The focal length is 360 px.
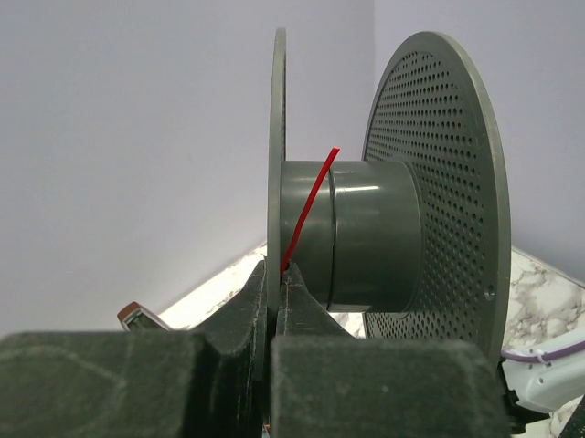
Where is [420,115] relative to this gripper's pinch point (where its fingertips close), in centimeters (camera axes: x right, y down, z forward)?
(6.0, -6.5, 0.3)

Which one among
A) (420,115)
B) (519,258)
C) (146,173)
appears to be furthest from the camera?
(519,258)

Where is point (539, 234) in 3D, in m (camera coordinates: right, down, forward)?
(0.567, 0.025, 0.820)

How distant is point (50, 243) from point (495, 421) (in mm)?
733

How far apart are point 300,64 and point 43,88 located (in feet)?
1.578

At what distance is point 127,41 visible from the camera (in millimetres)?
543

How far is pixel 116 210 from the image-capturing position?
665 mm

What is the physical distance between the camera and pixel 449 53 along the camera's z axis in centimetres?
12.9

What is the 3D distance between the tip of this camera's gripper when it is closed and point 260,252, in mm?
809

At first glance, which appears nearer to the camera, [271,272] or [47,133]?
[271,272]

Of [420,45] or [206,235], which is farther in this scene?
[206,235]

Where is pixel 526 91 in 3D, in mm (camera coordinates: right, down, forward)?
(446, -254, 683)

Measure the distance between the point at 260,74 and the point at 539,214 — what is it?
0.685m

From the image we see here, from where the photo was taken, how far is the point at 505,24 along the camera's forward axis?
650 millimetres

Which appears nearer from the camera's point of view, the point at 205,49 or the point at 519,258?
the point at 205,49

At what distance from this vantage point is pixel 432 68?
14.2 cm

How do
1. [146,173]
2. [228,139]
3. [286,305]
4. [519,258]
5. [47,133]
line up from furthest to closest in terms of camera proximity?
[519,258], [228,139], [146,173], [47,133], [286,305]

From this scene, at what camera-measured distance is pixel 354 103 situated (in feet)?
3.101

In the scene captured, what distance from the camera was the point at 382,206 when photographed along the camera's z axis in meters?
0.153

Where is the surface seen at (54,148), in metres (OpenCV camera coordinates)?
(-0.373, -0.117, 0.549)

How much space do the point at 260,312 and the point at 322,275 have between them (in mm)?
62

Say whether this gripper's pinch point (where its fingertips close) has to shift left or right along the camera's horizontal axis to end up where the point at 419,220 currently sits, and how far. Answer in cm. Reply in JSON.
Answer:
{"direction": "right", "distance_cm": 5.9}

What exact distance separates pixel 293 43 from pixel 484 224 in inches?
28.76

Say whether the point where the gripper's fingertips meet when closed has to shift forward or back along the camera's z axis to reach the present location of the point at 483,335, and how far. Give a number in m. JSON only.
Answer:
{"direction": "back", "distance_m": 0.043}

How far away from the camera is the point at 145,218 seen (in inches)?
28.16

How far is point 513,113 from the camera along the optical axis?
2.371 feet

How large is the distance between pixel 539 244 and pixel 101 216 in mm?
949
